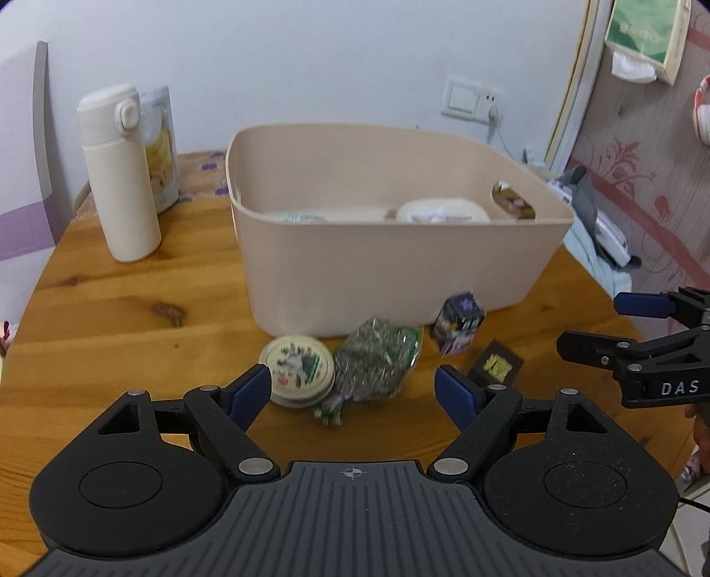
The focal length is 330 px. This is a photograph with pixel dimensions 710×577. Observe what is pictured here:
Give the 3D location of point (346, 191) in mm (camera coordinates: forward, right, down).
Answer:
(376, -9, -117)

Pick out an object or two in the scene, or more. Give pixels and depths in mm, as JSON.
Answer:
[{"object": "white plush", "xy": [443, 211], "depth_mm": 333}, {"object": "bin", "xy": [400, 285], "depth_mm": 220}, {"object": "bench", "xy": [111, 320], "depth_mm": 239}]

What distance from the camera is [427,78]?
0.556 meters

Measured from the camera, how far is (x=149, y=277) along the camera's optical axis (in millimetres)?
284

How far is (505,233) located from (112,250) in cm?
36.5

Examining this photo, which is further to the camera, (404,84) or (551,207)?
(404,84)

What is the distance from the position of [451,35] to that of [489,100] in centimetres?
18.5

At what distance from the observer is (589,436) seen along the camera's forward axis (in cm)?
6.0

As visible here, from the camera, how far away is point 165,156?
34.4cm

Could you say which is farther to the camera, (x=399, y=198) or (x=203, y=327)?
(x=399, y=198)

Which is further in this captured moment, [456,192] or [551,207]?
[456,192]

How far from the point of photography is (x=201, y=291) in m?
0.282

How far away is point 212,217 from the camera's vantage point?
0.370 m

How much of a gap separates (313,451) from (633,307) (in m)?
0.265

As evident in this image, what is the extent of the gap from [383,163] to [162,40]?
43.7cm

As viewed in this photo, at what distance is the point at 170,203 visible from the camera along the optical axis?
375 mm

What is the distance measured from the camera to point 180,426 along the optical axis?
0.276ft

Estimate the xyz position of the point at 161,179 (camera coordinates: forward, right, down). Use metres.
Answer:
(0.348, -0.240, -0.140)
